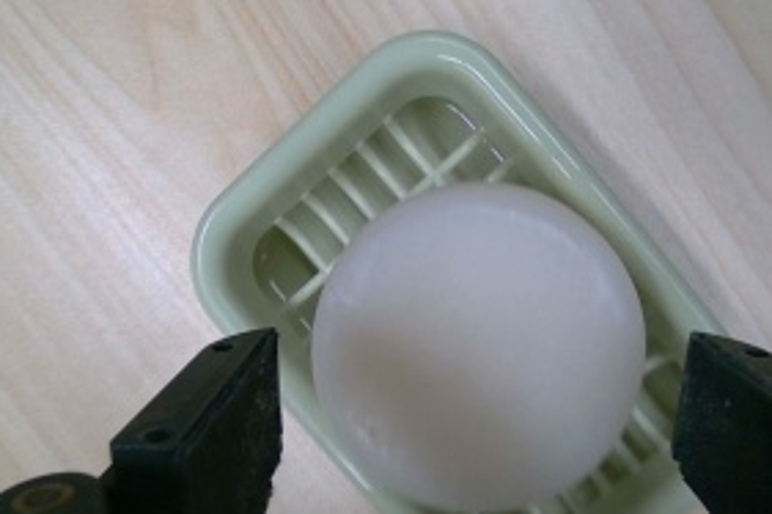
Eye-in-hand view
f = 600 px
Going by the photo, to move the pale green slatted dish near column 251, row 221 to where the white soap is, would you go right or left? right
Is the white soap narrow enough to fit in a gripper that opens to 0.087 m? Yep
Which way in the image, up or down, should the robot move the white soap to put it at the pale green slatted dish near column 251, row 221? up
